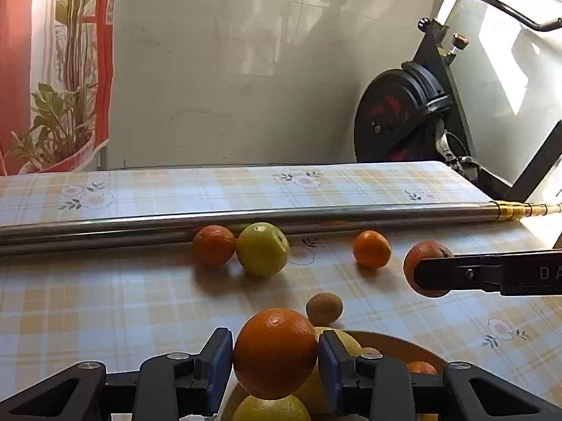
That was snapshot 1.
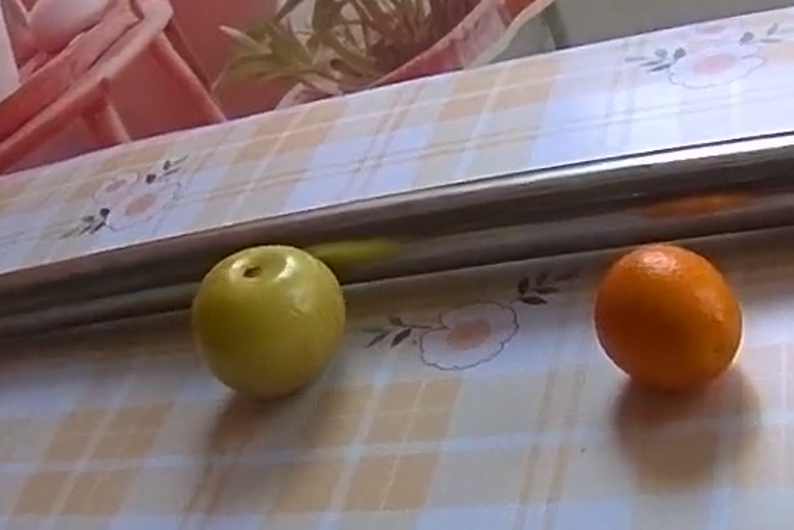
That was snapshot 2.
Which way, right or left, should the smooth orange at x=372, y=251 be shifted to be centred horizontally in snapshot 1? left
